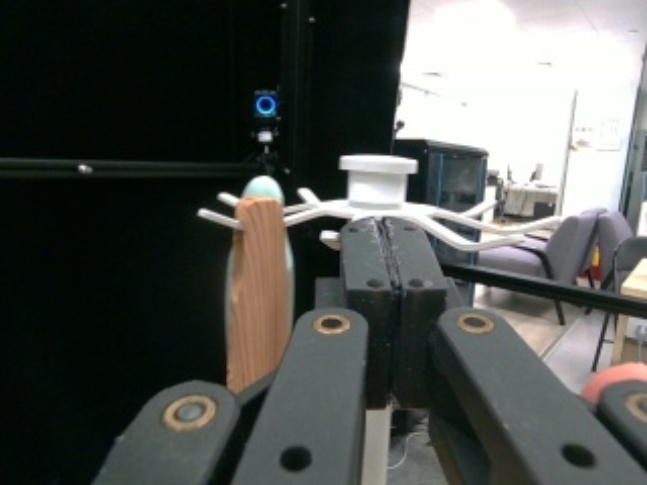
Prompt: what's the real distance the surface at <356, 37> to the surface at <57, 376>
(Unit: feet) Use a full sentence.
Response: Between the surface at <356, 37> and the surface at <57, 376>, the distance is 3.9 ft.

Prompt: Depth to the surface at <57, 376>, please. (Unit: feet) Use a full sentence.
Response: The surface at <57, 376> has a depth from the camera of 3.6 ft.

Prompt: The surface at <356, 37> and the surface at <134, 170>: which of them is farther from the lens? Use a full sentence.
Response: Of the pair the surface at <356, 37> and the surface at <134, 170>, the one farther out is the surface at <356, 37>.

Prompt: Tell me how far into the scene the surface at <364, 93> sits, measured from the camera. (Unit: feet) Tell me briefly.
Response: The surface at <364, 93> is at a depth of 4.3 ft.

